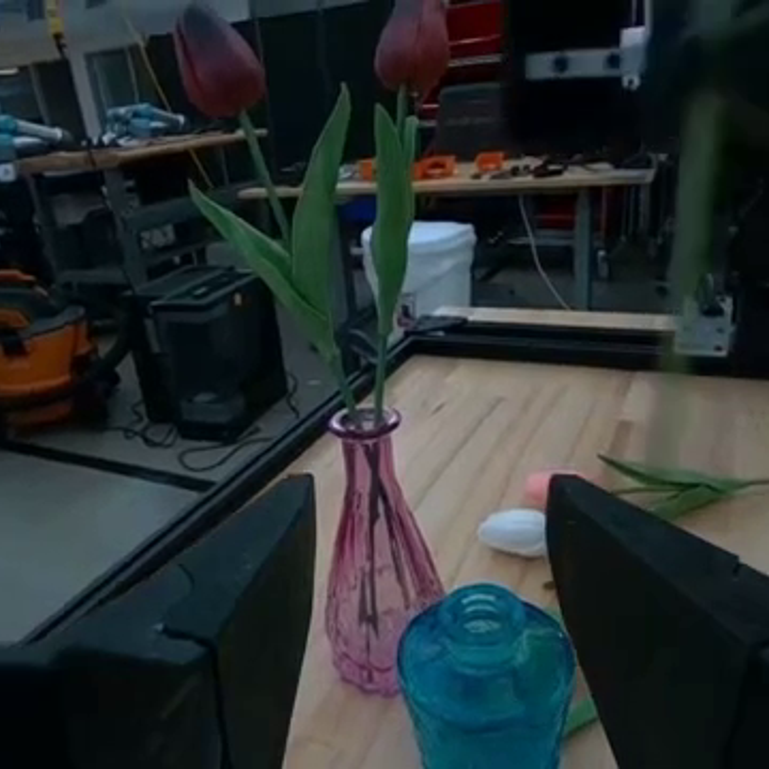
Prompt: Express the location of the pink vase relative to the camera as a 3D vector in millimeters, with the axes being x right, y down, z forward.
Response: 4, 92, 345

